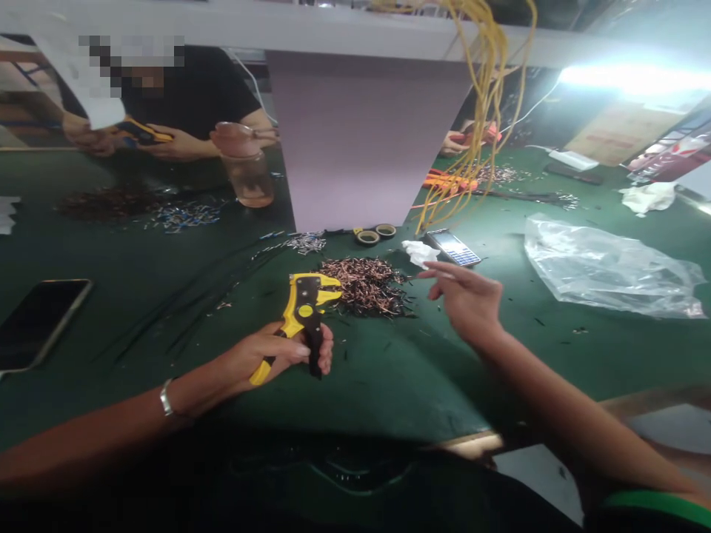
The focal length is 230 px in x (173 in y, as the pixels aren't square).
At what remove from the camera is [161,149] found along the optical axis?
549 mm

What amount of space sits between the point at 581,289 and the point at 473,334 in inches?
14.15

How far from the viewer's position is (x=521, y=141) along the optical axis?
7.773ft

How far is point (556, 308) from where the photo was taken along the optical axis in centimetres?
43.1

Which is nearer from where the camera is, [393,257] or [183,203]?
[393,257]

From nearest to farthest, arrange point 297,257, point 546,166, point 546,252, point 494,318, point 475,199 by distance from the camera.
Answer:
point 494,318
point 297,257
point 546,252
point 475,199
point 546,166

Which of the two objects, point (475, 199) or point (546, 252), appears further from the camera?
point (475, 199)

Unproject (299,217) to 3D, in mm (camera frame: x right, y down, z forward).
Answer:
(-109, -124, 449)

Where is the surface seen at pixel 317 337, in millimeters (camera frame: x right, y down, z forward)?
(-48, 116, 288)

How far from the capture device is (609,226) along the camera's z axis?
633 mm

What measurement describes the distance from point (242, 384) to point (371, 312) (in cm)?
21.1

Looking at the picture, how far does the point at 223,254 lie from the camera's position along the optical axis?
0.431m

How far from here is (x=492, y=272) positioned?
478mm

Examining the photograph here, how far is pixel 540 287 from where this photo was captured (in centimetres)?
46.3

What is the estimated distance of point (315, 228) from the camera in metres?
0.480

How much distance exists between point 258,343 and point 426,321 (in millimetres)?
260

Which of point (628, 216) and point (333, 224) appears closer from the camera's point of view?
point (333, 224)

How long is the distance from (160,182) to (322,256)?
1.650 ft

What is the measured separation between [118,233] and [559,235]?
0.916 metres

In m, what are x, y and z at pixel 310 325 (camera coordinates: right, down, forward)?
(-0.055, 0.096, 0.286)

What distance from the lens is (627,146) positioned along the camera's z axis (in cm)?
78.7

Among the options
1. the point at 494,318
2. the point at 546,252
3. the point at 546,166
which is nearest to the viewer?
the point at 494,318

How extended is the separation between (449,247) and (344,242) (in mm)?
211
